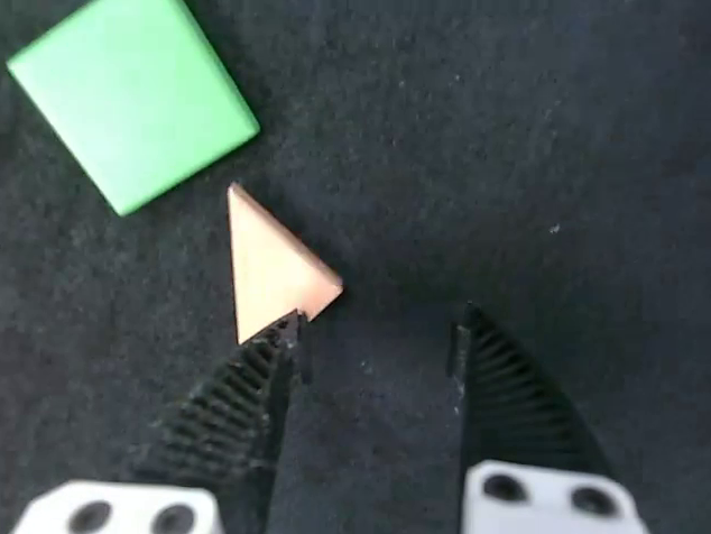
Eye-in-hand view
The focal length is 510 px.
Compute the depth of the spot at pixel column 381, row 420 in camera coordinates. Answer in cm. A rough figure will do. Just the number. 14
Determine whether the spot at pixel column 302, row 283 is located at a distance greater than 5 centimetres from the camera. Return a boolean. true
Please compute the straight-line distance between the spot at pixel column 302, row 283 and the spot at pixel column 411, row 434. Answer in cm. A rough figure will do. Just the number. 6
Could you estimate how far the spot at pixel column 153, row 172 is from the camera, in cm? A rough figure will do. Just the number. 11
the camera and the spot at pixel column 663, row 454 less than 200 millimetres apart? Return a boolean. true
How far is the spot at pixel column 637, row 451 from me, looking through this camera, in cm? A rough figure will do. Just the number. 15
